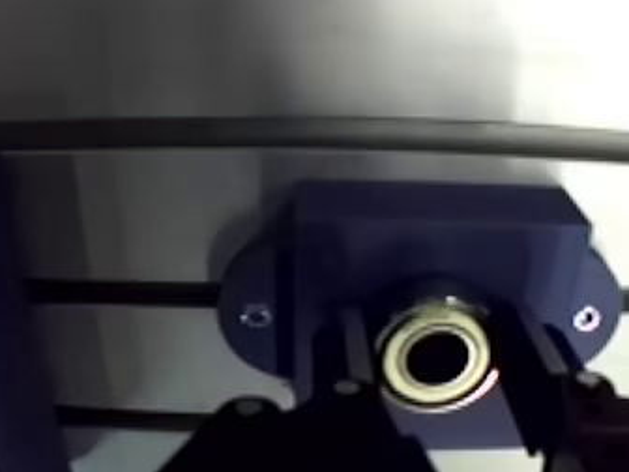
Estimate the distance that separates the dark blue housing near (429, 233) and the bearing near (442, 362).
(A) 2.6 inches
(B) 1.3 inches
(B)

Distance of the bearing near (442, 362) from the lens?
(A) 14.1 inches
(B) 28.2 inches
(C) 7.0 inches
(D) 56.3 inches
(C)

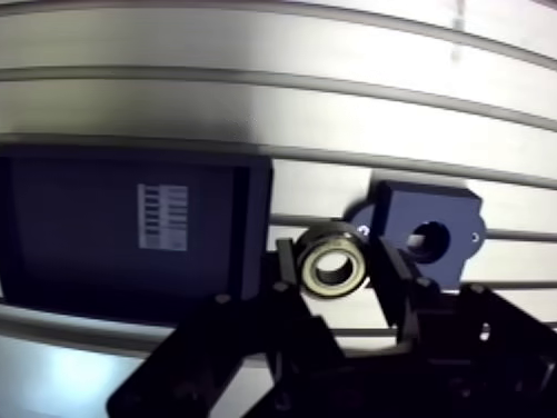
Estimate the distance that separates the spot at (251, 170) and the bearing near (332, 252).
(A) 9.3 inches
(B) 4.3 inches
(B)

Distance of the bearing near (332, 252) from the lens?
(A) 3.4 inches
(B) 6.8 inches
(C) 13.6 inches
(B)

